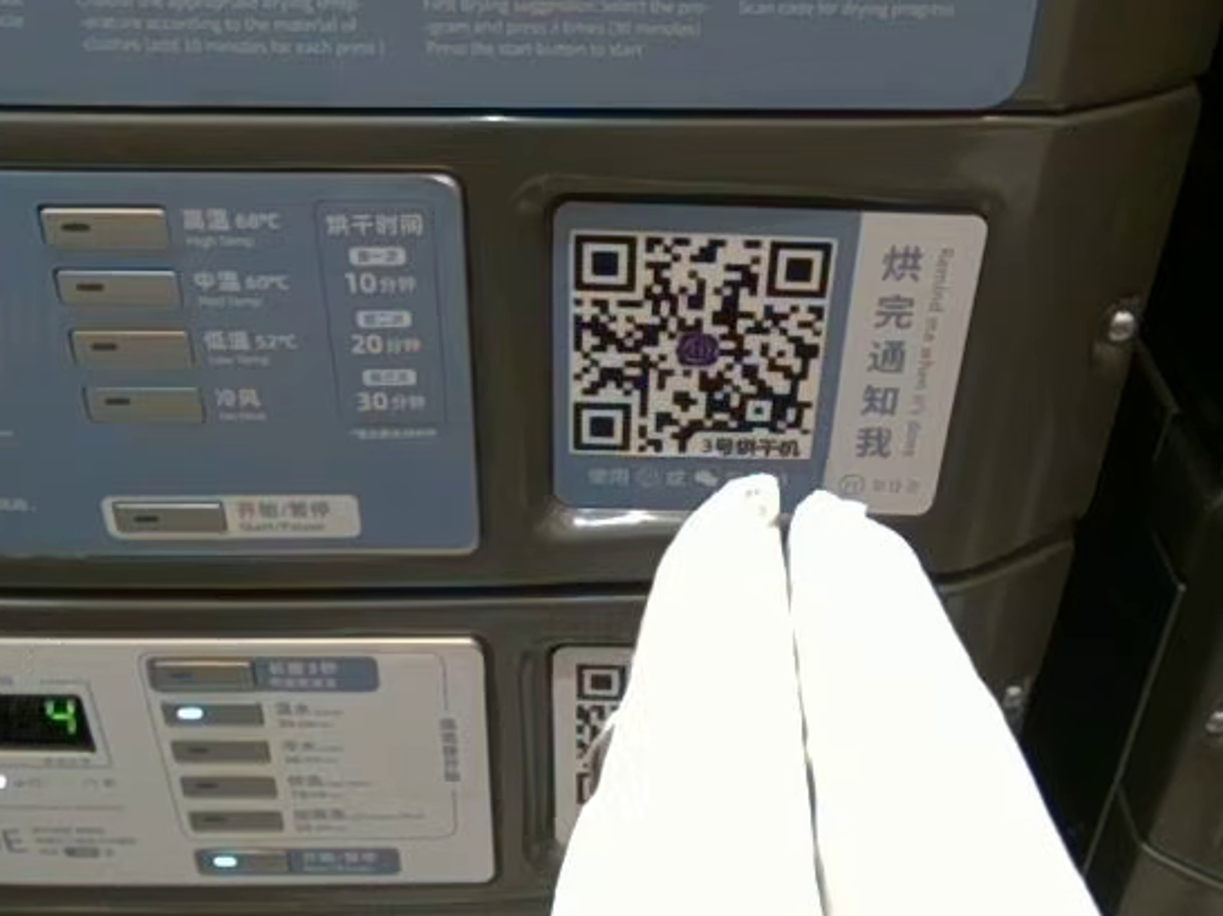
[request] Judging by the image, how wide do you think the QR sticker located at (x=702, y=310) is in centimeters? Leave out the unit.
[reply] 6.1
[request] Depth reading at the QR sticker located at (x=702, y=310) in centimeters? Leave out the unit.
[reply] 34.7
